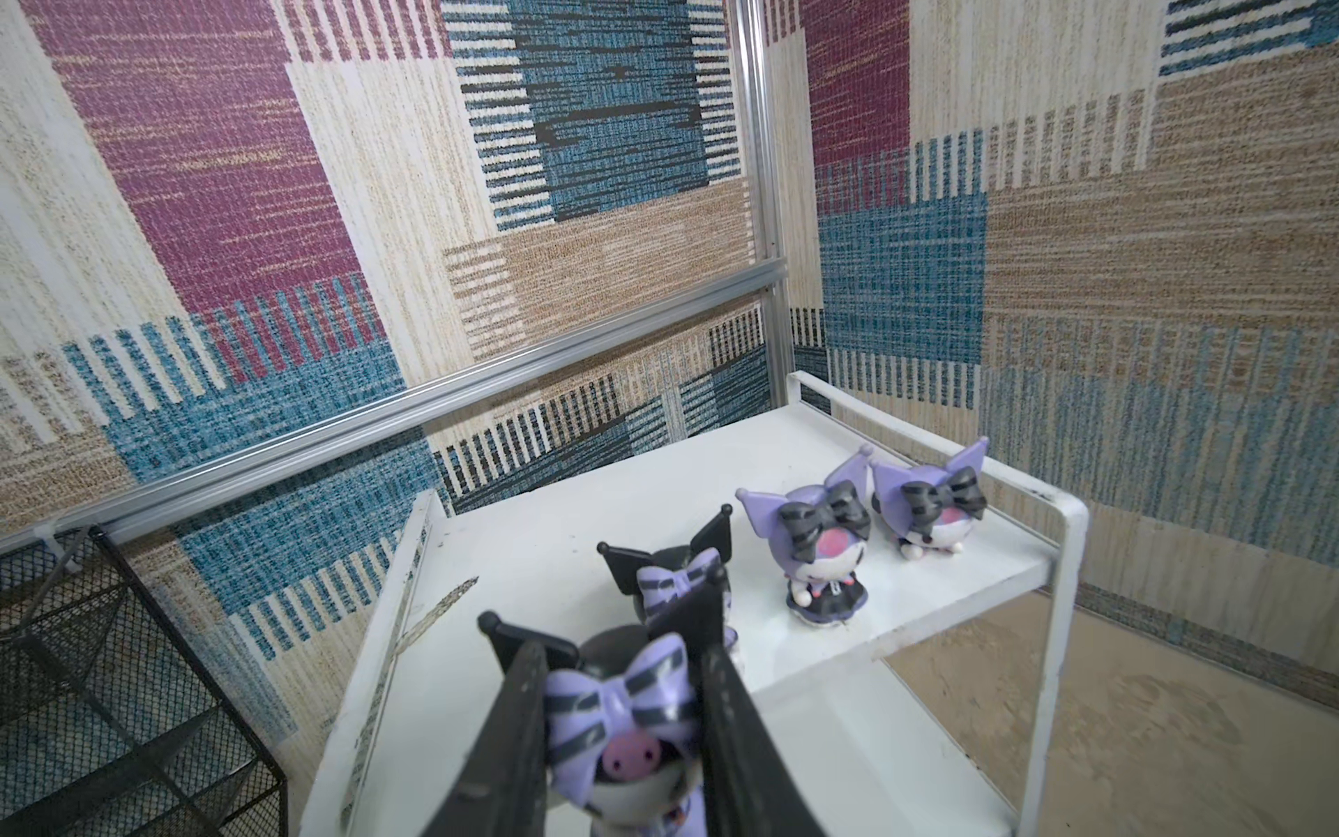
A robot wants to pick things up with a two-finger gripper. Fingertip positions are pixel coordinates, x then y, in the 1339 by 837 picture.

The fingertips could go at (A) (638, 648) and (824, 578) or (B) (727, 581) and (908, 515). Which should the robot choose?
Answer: B

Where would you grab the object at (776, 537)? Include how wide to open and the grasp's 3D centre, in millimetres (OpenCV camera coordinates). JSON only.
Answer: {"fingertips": [[737, 579], [891, 508]], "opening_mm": 71, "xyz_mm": [68, 50, 182]}

